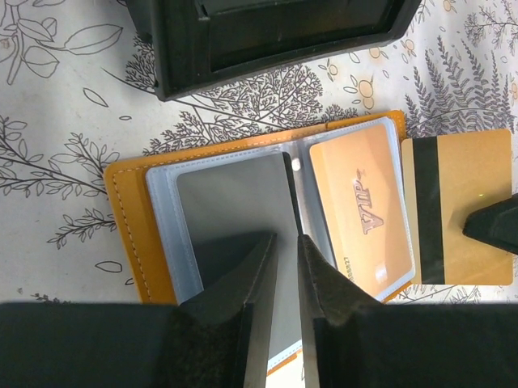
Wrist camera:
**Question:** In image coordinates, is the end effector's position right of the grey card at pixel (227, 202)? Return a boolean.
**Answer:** True

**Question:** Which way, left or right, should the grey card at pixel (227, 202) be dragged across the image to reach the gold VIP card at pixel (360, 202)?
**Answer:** right

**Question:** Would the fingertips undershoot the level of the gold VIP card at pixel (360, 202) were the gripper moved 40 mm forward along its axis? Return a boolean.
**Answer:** False

